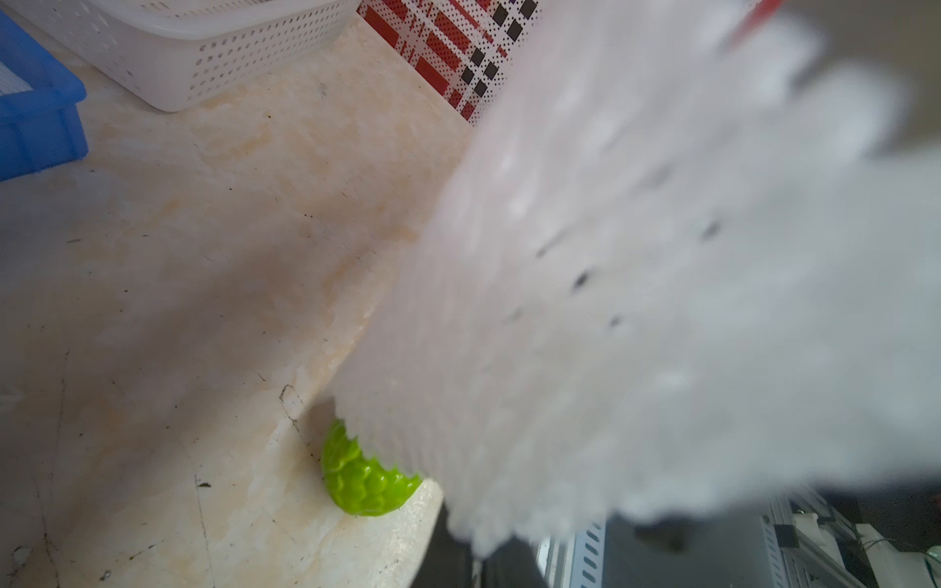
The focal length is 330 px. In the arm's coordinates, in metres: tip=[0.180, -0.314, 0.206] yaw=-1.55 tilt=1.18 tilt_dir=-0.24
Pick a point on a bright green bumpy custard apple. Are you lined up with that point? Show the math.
Bright green bumpy custard apple: at (370, 491)
Spot straight below the gripper: (327, 520)
Error right in the image ~ 0.012 m
Error up in the image ~ 0.012 m
Image right, in the arm's axes = (cos(yaw), sin(yaw)) = (cos(-1.55), sin(-1.55)) = (0.021, -1.000)
Image up, in the arm's axes = (-sin(yaw), cos(yaw)) = (1.000, 0.021)
Move = error right * image right + error up * image up = 0.012 * (0.021, -1.000) + 0.012 * (1.000, 0.021) = (0.012, -0.012) m
New position = tip + move = (0.180, -0.314) + (0.012, -0.012) = (0.192, -0.326) m
Length of the move = sqrt(0.012**2 + (-0.012)**2) = 0.017 m
Lined up (within 0.02 m)? 0.017 < 0.02, so yes
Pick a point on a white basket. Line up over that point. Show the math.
White basket: at (174, 50)
Spot straight below the gripper: (327, 520)
Error right in the image ~ -0.186 m
Error up in the image ~ 0.250 m
Image right, in the arm's axes = (cos(yaw), sin(yaw)) = (cos(-1.55), sin(-1.55)) = (0.021, -1.000)
Image up, in the arm's axes = (-sin(yaw), cos(yaw)) = (1.000, 0.021)
Move = error right * image right + error up * image up = -0.186 * (0.021, -1.000) + 0.250 * (1.000, 0.021) = (0.246, 0.191) m
New position = tip + move = (0.180, -0.314) + (0.246, 0.191) = (0.426, -0.123) m
Length of the move = sqrt(0.246**2 + 0.191**2) = 0.311 m
Lined up already (within 0.02 m)? 0.311 >= 0.02, so no
